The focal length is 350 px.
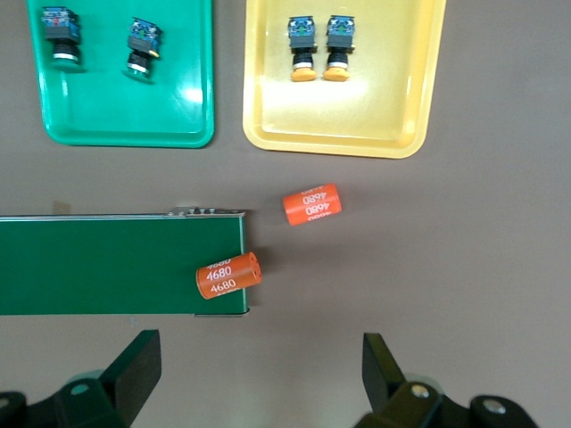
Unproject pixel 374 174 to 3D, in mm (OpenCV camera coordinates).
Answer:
(135, -64, 539)

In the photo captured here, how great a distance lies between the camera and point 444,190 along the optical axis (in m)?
0.542

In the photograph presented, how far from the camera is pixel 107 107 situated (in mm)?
521

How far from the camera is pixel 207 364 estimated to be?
0.619m

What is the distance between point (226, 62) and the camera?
0.506m

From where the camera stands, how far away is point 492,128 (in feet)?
1.705

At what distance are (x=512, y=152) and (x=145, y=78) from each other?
22.23 inches

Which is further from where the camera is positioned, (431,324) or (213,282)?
(431,324)

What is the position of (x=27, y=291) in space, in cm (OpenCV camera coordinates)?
(-39.2, 11.4, 51.5)

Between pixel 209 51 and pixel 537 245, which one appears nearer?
pixel 209 51

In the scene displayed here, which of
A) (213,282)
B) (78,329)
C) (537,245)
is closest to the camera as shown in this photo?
(213,282)

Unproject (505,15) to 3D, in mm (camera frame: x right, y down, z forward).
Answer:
(308, -283, 485)

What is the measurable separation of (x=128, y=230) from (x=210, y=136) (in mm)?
179

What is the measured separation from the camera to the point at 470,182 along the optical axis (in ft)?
1.766

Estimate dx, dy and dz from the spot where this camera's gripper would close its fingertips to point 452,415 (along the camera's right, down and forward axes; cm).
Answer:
(5.9, -0.1, -6.4)

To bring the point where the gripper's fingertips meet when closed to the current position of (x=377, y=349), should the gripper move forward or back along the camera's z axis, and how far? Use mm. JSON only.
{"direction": "back", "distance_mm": 33}

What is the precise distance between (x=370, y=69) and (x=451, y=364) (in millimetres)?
522

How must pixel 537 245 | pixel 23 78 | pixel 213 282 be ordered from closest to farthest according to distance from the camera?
pixel 213 282 < pixel 23 78 < pixel 537 245

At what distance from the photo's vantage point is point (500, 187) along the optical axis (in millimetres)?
539

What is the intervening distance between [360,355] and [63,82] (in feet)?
2.144

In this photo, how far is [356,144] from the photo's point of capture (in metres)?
0.523

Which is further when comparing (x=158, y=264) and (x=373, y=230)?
(x=373, y=230)

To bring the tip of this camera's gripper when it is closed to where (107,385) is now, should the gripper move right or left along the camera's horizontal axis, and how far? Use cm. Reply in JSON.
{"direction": "left", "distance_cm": 4.9}

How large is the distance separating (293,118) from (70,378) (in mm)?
616

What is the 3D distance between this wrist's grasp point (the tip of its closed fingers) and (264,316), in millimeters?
448

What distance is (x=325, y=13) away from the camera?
1.609 feet

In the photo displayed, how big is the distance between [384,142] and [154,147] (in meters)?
0.354
